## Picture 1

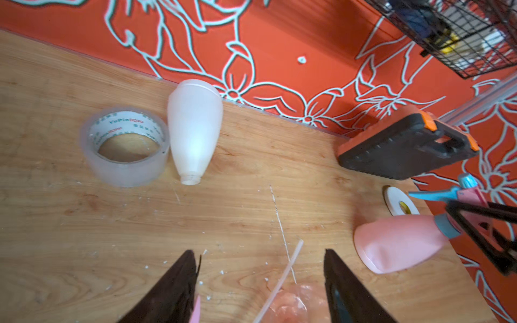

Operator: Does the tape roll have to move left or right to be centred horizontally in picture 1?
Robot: Right.
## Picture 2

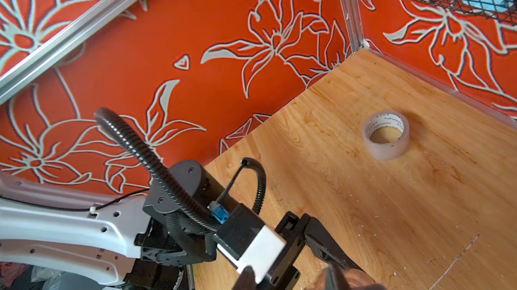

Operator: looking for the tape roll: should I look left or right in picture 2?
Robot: Right.
